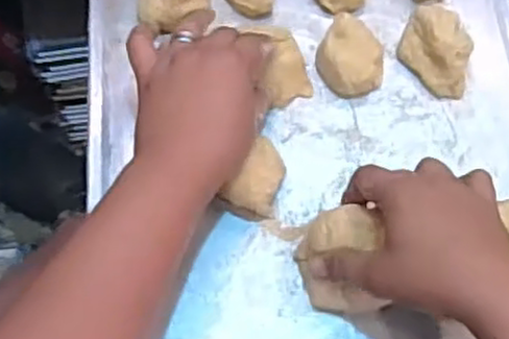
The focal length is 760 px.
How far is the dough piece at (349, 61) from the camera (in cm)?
55.9
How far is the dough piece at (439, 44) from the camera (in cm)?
57.1
